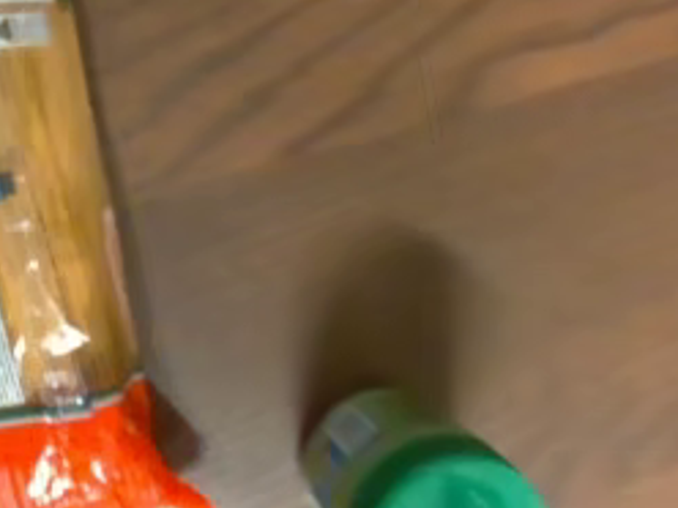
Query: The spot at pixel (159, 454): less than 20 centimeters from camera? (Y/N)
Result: N
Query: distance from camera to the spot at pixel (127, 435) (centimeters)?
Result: Depth: 30.3 centimeters.
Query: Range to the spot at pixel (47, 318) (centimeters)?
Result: Roughly 28.8 centimeters from the viewpoint.
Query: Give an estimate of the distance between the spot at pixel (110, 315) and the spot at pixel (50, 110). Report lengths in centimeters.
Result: That's roughly 7.3 centimeters.
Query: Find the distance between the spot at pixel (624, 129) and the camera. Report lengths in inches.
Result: That's 15.4 inches.
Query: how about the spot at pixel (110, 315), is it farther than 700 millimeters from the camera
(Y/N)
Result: N
